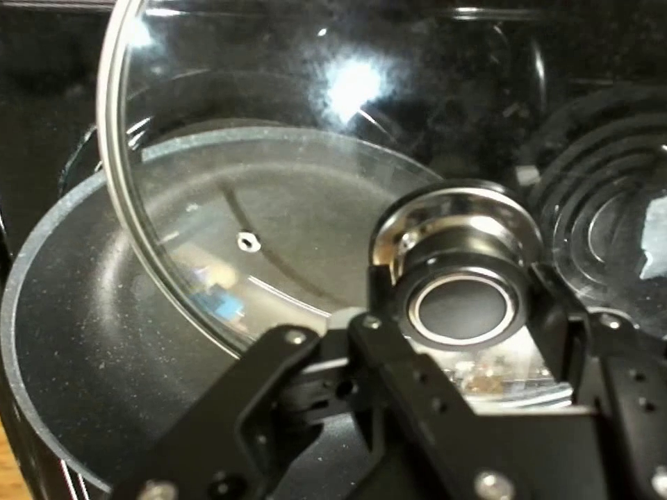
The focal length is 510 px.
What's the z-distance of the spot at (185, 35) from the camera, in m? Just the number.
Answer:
0.266
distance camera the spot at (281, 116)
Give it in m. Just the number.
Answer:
0.276
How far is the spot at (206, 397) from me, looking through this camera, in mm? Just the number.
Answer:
100
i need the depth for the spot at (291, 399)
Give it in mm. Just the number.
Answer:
113
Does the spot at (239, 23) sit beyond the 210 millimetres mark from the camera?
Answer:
yes
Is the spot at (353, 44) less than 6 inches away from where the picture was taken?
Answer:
no
